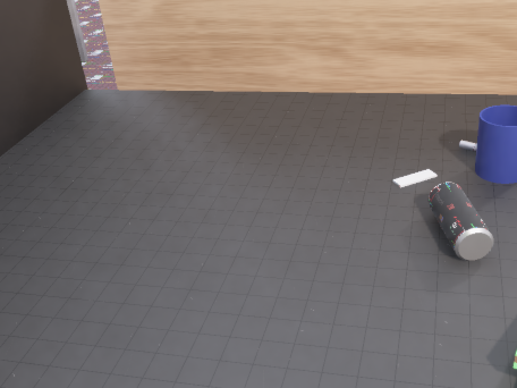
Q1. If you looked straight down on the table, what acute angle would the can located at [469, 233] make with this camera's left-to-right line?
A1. 87°.

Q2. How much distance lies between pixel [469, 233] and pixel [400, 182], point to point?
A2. 0.236 m.

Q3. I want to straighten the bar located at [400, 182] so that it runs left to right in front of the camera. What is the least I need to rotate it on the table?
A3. 22°.

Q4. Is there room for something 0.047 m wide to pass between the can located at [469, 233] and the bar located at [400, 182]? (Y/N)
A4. Y.

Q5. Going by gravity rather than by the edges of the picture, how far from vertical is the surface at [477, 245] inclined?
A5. 0°.

